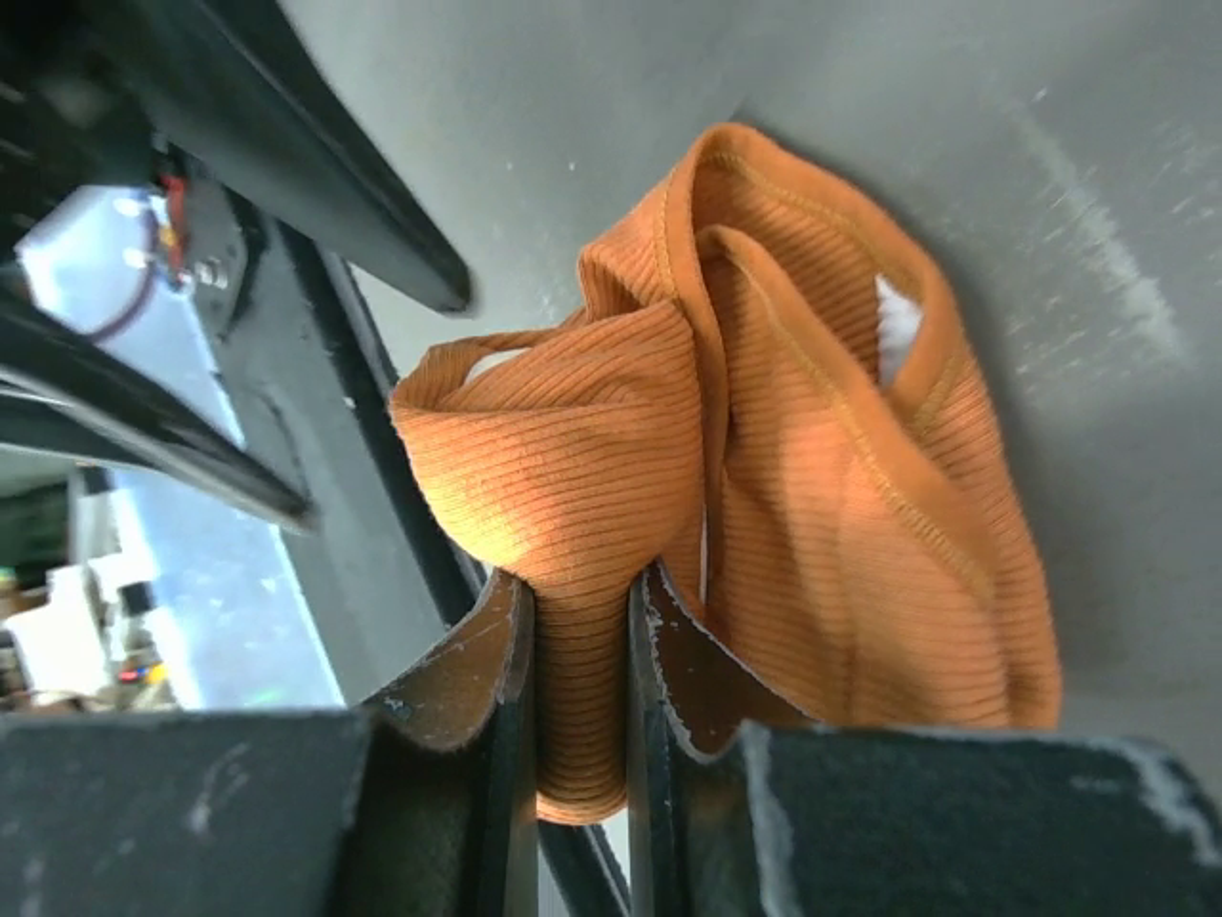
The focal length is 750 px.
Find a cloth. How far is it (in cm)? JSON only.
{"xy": [707, 421], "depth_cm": 13.4}
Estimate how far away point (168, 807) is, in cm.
3.1
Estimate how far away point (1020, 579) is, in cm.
10.5
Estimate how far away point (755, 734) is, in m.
0.039
